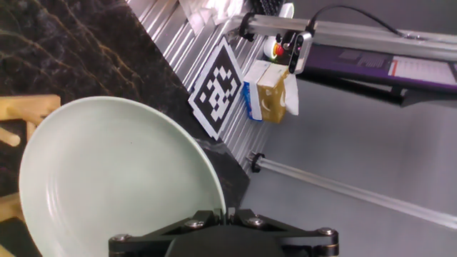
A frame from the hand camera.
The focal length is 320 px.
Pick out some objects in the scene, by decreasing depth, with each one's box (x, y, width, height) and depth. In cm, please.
tissue box: [257, 64, 32, 59]; 80.3 cm
black and white marker board: [189, 38, 54, 102]; 71.9 cm
black camera: [288, 31, 25, 43]; 59.6 cm
wooden rack: [0, 95, 61, 162]; 34.7 cm

